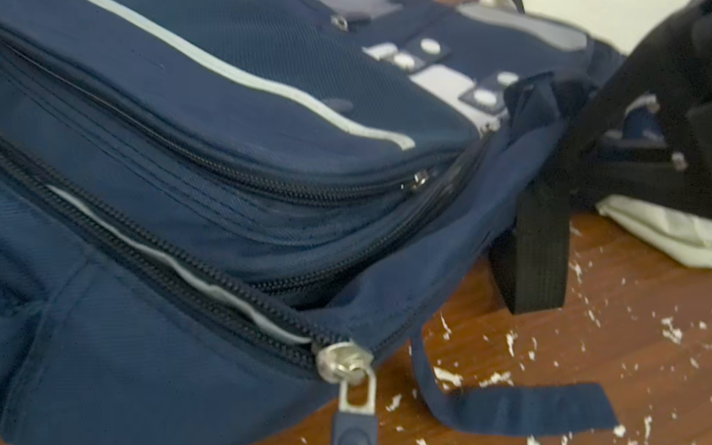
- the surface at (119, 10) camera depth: 0.184 m
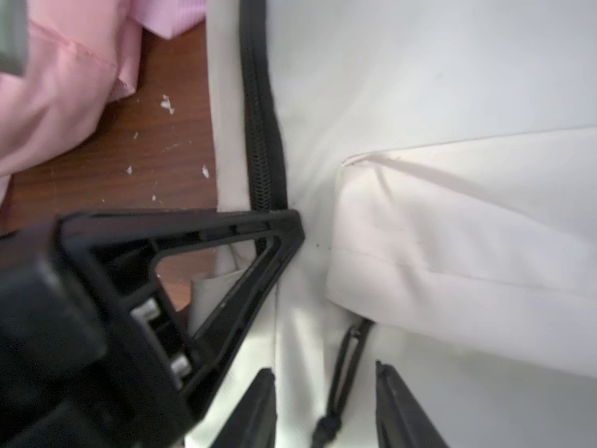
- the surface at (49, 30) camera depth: 0.158 m
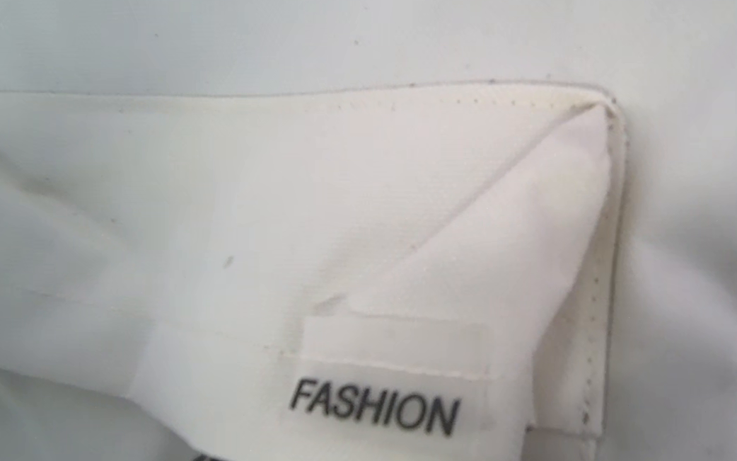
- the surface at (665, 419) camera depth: 0.086 m
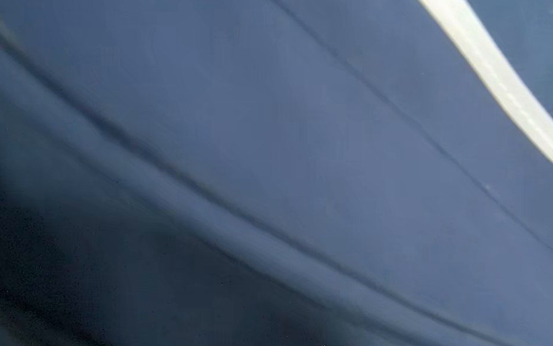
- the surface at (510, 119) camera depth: 0.107 m
